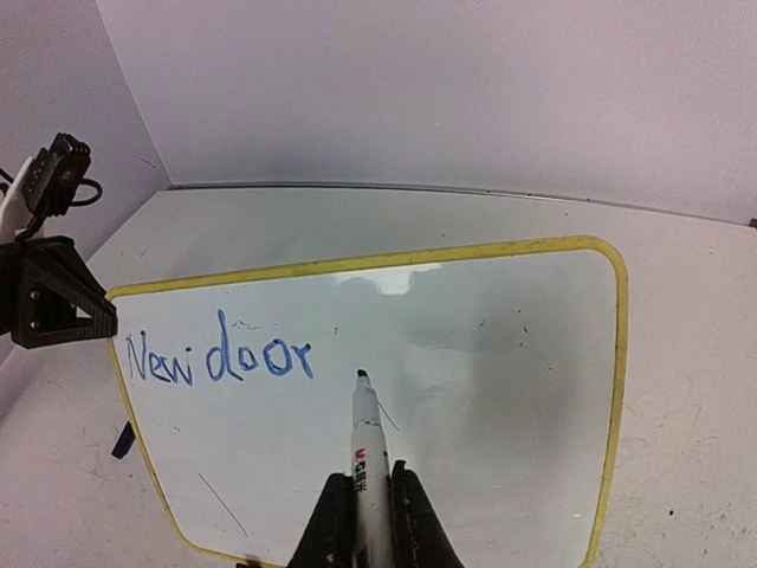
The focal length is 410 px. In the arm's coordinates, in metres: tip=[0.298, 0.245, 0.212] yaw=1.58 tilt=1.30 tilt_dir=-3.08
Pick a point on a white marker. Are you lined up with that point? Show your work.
White marker: pixel (371, 456)
Spot straight below the gripper: below the image
Error right in the image ≈ -0.002 m
Error up in the image ≈ 0.009 m
Image right, in the arm's axes = (cos(yaw), sin(yaw)) = (cos(1.58), sin(1.58)) = (-0.009, 1.000)
Image up, in the arm's axes = (-sin(yaw), cos(yaw)) = (-1.000, -0.009)
Move = error right × image right + error up × image up = -0.002 × (-0.009, 1.000) + 0.009 × (-1.000, -0.009) = (-0.009, -0.002) m
New position = tip + move = (0.298, 0.245) + (-0.009, -0.002) = (0.289, 0.243) m
Length of the move = √((-0.009)² + (-0.002)²) = 0.009 m
Lined up (within 0.02 m)? 0.009 < 0.02, so yes
